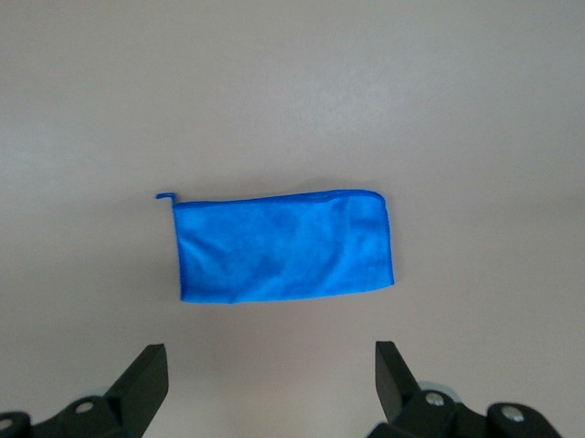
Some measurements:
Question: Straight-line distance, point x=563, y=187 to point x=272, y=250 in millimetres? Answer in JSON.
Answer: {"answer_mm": 399}

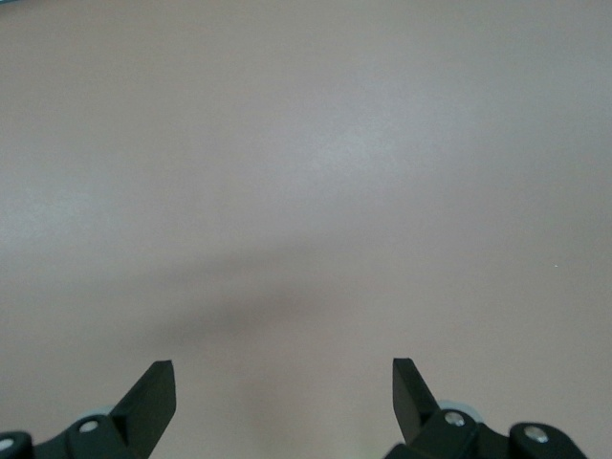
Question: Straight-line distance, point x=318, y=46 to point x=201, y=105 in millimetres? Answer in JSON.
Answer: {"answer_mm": 213}

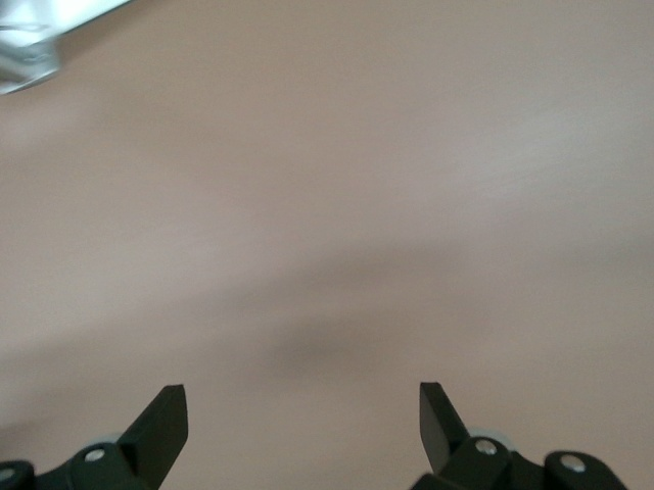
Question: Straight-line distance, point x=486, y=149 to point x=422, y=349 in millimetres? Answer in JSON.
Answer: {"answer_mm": 200}

